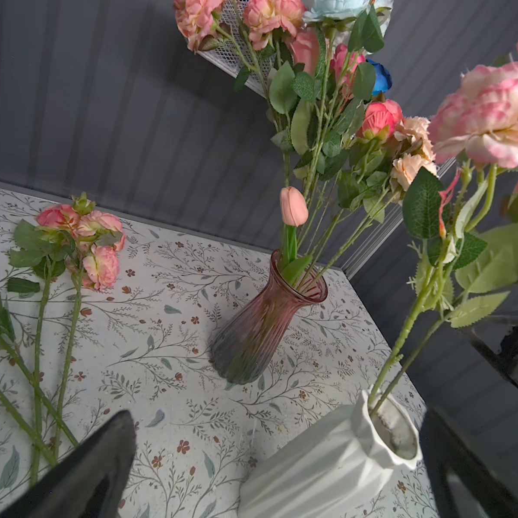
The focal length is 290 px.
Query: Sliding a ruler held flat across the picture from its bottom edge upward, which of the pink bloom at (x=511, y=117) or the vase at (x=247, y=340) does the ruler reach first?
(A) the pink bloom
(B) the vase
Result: (B) the vase
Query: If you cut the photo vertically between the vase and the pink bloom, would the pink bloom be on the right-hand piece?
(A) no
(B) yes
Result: (B) yes
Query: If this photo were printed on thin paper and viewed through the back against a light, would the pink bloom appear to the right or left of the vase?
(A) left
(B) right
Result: (A) left
